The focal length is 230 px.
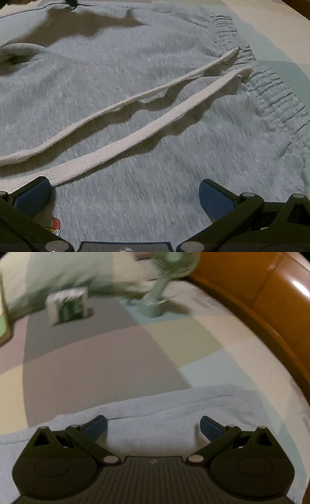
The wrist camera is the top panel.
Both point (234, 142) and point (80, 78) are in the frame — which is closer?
point (234, 142)

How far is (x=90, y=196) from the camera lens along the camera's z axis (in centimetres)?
13.2

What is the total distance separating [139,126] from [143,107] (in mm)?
21

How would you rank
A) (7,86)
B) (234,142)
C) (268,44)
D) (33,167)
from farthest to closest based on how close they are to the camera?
(268,44), (7,86), (234,142), (33,167)

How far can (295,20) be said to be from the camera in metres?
0.459

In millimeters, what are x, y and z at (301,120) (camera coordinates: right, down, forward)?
(125, -5, 165)

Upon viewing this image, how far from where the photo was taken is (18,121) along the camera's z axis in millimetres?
167

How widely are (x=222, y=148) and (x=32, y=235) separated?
0.456 ft

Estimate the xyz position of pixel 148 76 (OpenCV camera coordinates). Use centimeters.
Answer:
(-0.6, -4.7, 21.4)

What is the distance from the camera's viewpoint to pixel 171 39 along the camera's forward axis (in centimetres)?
26.7

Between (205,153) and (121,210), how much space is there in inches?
2.78

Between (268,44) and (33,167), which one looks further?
(268,44)

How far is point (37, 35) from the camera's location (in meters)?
0.281

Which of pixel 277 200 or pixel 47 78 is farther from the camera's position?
pixel 47 78

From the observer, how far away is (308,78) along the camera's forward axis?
10.16 inches

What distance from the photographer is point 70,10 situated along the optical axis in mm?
338

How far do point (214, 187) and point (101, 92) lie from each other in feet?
0.414

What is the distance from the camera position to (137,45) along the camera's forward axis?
0.253m

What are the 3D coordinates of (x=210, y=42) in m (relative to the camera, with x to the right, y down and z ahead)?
(0.070, -0.101, 0.263)

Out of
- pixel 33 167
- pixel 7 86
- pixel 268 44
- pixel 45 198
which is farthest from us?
pixel 268 44

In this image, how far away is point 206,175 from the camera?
0.490 ft

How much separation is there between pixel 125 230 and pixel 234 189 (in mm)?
75

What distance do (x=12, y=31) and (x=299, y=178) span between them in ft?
1.403
